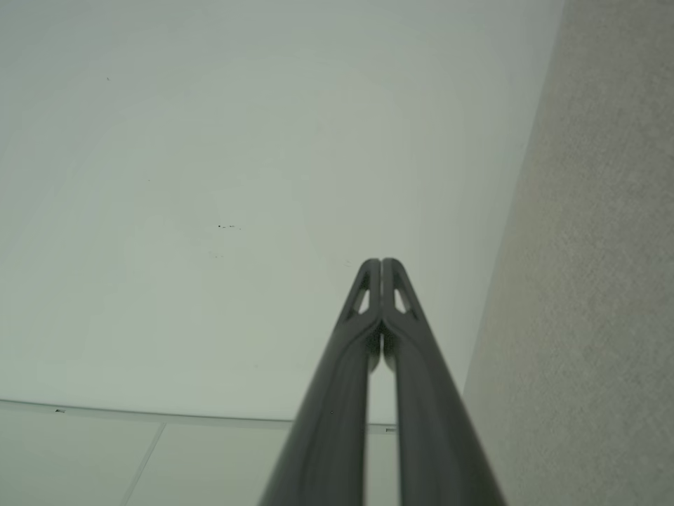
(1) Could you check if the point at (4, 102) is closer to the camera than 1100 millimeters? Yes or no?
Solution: yes
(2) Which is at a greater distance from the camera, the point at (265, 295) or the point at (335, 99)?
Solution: I think the point at (265, 295).
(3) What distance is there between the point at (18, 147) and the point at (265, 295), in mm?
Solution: About 466 millimeters, straight-line.
